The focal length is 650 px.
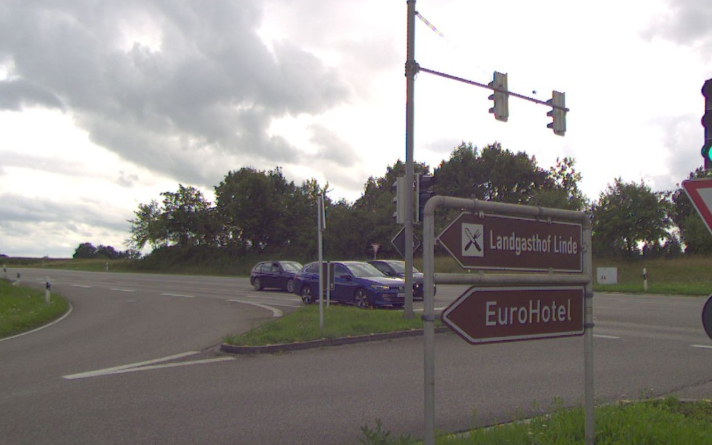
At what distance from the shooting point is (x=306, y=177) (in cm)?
7498

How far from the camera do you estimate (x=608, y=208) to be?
1937 inches

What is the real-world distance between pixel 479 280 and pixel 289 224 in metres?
62.8

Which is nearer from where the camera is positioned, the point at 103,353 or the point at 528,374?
the point at 528,374

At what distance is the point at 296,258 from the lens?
63064mm

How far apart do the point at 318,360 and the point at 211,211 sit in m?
68.5

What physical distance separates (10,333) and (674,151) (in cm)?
1364

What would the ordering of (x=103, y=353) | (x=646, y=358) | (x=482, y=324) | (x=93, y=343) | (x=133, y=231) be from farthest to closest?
(x=133, y=231)
(x=93, y=343)
(x=103, y=353)
(x=646, y=358)
(x=482, y=324)

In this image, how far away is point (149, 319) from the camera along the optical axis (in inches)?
655

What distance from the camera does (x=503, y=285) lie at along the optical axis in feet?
13.6

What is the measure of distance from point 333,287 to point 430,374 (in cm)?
1294

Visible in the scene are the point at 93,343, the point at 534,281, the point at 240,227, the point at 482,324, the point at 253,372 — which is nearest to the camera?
the point at 482,324

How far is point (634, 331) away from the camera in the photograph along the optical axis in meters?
13.3

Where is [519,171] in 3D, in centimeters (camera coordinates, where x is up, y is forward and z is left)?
(512, 6993, -1734)

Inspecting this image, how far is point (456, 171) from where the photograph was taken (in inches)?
2753

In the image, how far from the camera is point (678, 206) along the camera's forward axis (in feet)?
21.6

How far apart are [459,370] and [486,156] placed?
63.0 meters

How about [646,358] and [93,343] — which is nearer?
[646,358]

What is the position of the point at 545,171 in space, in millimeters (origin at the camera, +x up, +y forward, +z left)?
(5172, 70575, -20264)

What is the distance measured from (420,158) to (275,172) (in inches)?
657

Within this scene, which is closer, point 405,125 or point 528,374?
point 528,374

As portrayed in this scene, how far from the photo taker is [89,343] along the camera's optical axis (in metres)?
12.2

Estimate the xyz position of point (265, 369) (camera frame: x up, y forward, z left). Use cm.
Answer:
(-197, 903, 127)
